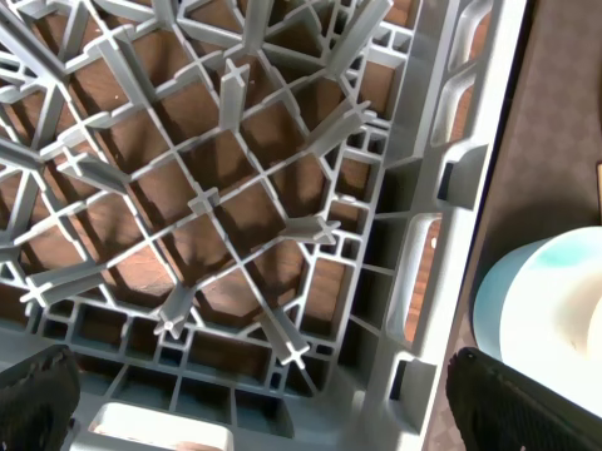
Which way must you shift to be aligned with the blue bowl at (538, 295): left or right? right
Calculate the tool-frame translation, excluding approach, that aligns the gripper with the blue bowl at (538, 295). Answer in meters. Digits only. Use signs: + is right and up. [0.146, -0.053]
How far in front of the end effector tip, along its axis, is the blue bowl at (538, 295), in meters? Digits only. 0.103
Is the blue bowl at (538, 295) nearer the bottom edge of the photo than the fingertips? no
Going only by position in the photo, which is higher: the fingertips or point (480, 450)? the fingertips
